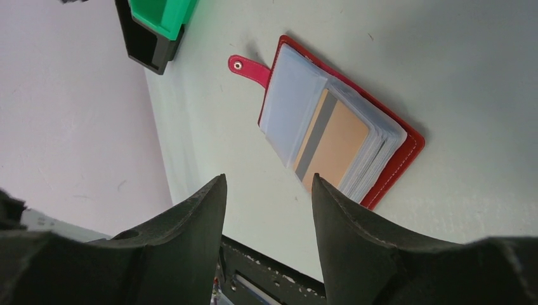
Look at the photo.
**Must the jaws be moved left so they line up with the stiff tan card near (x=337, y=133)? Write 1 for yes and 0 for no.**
0

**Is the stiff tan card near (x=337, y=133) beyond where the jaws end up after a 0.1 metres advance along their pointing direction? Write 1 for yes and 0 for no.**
0

